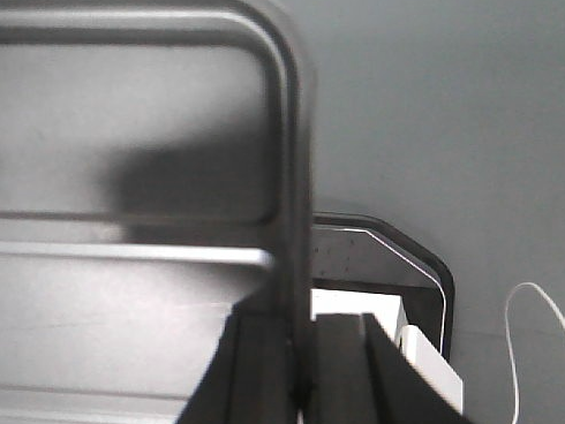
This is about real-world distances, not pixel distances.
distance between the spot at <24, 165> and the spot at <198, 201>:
4 centimeters
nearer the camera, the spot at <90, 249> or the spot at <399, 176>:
the spot at <90, 249>
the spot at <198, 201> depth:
13 centimeters
